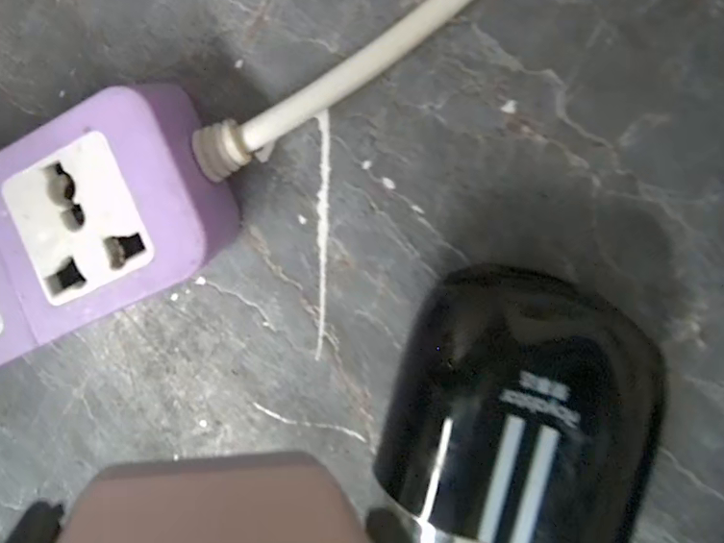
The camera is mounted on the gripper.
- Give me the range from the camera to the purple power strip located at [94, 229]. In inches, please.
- Approx. 6.0in.
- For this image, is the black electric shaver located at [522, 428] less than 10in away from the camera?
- Yes.
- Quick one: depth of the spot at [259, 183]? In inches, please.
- Approx. 7.0in.
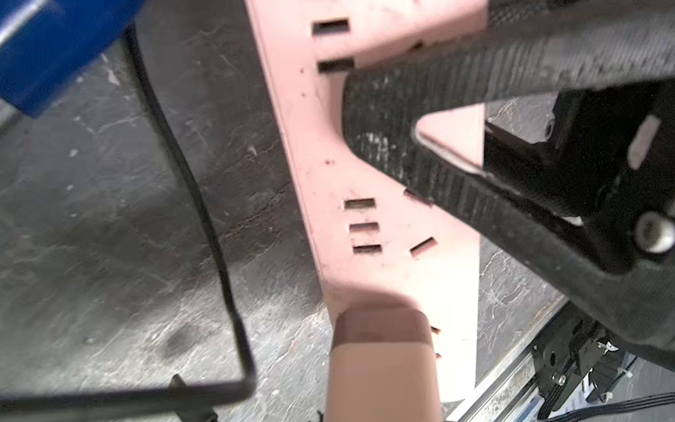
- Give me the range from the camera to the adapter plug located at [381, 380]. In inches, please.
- Approx. 3.2in.
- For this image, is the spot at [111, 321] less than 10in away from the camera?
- Yes.
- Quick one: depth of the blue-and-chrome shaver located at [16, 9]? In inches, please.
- Approx. 3.4in.
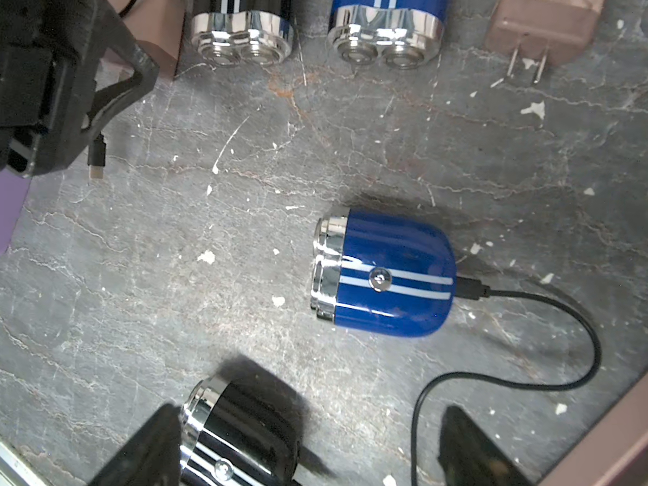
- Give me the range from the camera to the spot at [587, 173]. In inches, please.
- Approx. 7.3in.
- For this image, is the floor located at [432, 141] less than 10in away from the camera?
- Yes.
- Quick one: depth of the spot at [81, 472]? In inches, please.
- Approx. 10.1in.
